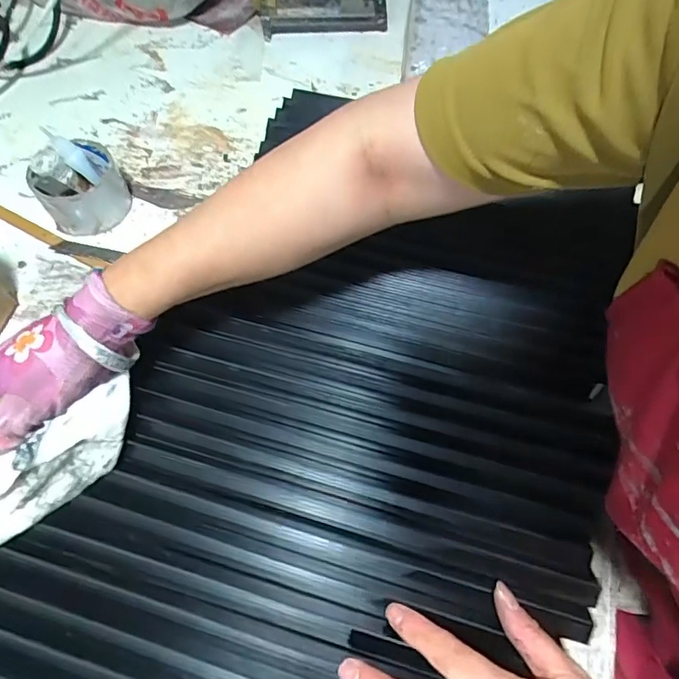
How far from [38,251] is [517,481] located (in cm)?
49.1

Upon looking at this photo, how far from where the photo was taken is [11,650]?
0.300 meters

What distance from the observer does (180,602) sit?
0.309 meters

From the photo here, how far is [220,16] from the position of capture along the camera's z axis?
2.314 ft

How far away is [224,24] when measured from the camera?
693 mm

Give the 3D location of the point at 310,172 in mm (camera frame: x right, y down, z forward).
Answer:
(-18, -102, 295)

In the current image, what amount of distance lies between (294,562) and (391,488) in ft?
0.256

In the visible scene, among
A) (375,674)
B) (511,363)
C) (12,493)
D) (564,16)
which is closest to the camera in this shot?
(564,16)

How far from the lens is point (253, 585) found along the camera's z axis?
0.318 metres

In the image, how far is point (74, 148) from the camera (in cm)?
48.9

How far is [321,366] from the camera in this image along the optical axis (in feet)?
1.276

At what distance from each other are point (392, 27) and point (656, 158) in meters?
0.599

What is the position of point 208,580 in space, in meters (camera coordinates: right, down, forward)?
(-0.081, 0.148, 0.315)

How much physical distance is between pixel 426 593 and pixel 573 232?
1.020 ft

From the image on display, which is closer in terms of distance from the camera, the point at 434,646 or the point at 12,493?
the point at 434,646

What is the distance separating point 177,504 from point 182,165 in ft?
1.313

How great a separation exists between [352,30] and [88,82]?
370 millimetres

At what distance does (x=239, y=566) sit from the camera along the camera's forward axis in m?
0.322

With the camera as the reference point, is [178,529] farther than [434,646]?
Yes

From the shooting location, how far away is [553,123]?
0.210 meters

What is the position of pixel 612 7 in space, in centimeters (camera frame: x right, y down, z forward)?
(10.6, -13.0, 18.4)

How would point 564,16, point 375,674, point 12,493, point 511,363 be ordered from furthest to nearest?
point 511,363 > point 12,493 > point 375,674 > point 564,16

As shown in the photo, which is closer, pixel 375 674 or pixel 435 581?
pixel 375 674
